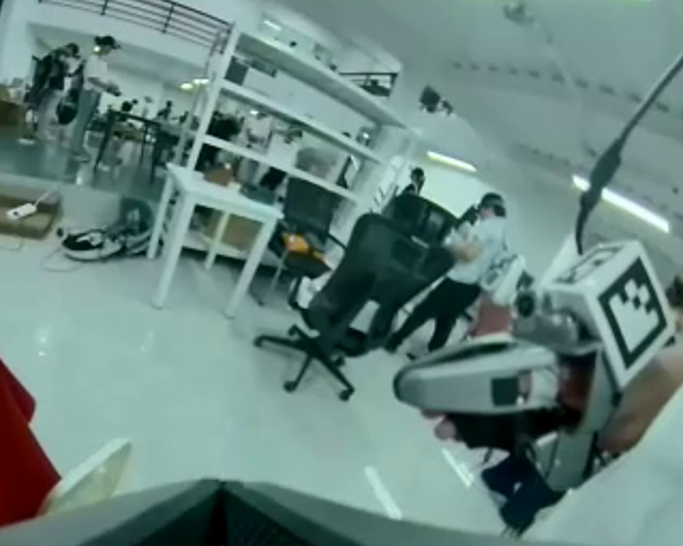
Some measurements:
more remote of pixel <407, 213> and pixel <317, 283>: pixel <317, 283>
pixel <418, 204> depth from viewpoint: 140 centimetres
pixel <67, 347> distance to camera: 103 centimetres
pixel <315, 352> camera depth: 192 centimetres
